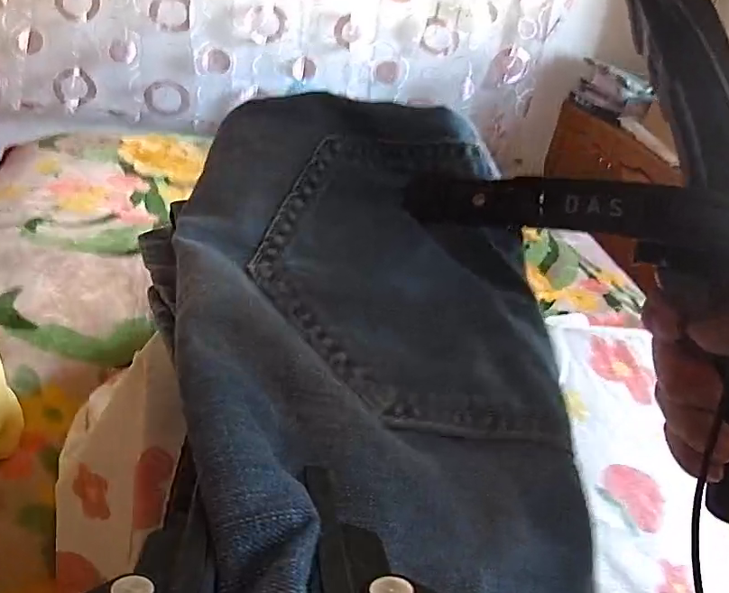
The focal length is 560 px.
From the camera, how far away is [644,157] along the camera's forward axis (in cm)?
181.7

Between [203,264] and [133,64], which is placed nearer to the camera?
[203,264]

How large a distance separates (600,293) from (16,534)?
112.3 centimetres

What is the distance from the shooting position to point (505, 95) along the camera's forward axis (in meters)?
2.086

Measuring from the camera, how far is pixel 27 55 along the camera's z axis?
1.536 metres

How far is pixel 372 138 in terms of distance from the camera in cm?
21.0

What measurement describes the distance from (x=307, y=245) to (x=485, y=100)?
6.917 ft

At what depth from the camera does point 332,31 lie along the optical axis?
1843 millimetres

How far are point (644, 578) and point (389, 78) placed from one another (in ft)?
6.623

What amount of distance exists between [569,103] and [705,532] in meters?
2.253

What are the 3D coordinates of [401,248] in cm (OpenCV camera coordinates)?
(1.3, -1.7, 19.4)

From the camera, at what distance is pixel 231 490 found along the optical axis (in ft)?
0.322

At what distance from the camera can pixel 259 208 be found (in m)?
0.193

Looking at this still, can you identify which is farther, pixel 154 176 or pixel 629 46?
pixel 629 46

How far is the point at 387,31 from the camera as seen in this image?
1.886m

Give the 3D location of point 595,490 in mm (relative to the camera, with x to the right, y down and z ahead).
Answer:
(123, 96, 260)

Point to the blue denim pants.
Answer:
(369, 338)
